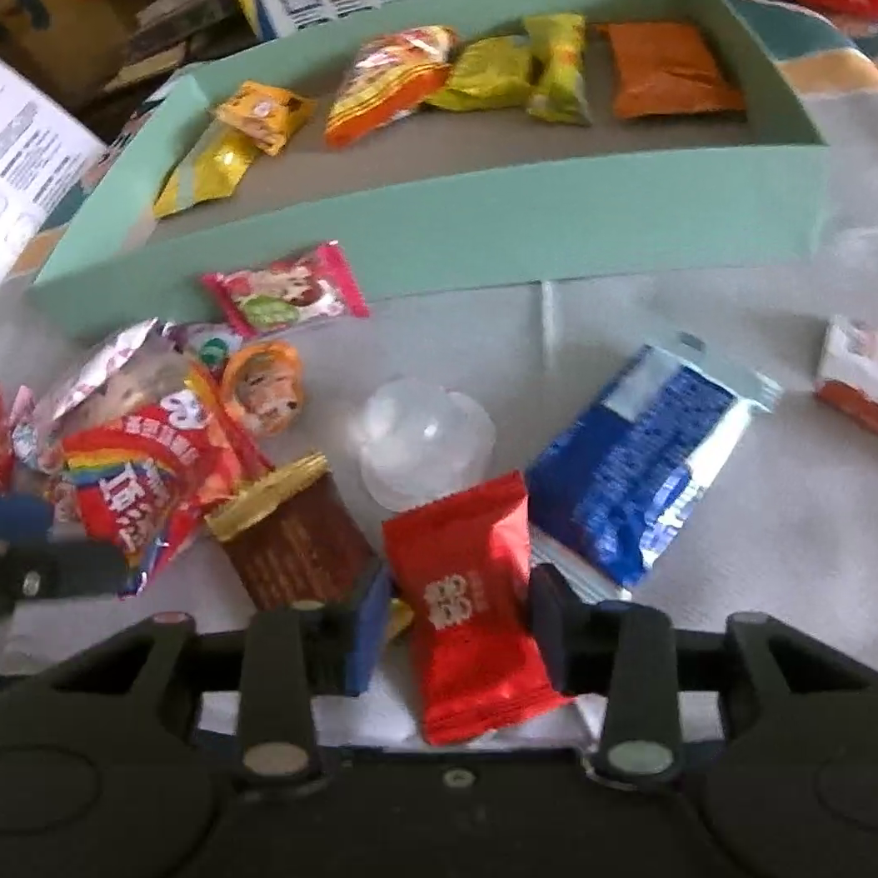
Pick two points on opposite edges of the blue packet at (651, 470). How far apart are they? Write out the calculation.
Physical size ≈ 4.7 cm
Endpoints: (579, 416), (695, 503)
Size in pixels = √((695 - 579)² + (503 - 416)²) = 145 px
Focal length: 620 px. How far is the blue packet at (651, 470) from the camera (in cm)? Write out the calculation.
Distance = focal length · physical size / size in pixels = 620 · 4.7 / 145 = 20.1 cm
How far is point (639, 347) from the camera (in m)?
0.223
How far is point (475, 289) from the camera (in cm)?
26.1
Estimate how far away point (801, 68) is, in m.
0.297
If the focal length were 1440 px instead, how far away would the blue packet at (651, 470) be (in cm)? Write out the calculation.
Distance = focal length · physical size / size in pixels = 1440 · 4.7 / 145 = 46.7 cm
